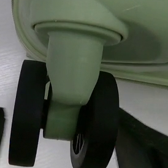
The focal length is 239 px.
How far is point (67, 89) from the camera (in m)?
0.108
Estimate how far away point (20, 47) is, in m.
0.322
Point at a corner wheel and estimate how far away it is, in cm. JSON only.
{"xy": [29, 116], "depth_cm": 11.2}
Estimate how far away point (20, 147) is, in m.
0.112
